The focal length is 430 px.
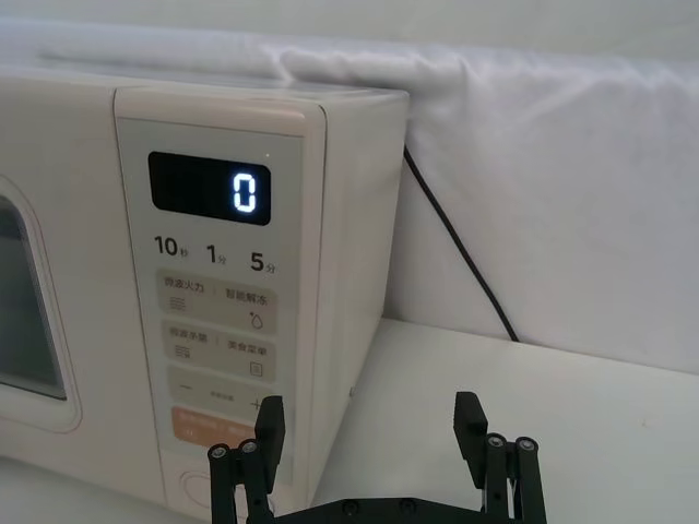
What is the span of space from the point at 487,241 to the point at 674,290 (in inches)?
7.34

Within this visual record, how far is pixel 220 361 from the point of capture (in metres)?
0.203

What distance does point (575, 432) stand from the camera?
1.204 ft

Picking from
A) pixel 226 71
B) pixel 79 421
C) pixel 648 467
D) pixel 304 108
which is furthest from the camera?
pixel 226 71

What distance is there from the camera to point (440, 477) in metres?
0.316

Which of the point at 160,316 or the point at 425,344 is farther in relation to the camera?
the point at 425,344

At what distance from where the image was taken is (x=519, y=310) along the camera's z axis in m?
0.478

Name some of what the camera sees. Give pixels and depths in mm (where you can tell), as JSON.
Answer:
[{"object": "black power cable", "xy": [459, 240]}, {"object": "panel display", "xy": [241, 194], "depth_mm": 167}]

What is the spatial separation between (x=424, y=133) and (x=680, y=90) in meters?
0.216

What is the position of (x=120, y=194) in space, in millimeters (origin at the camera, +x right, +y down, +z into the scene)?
(-99, -31, 181)

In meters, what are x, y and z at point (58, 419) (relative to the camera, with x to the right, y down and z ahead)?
(-0.176, 0.090, 0.254)

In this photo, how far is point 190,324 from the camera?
199 millimetres

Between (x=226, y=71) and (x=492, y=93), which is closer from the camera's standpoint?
(x=492, y=93)

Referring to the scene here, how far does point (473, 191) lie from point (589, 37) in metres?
0.221

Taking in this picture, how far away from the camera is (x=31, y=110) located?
176mm

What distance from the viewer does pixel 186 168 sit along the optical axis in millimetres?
168

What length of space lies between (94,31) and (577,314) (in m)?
0.611

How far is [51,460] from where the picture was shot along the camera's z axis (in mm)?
271
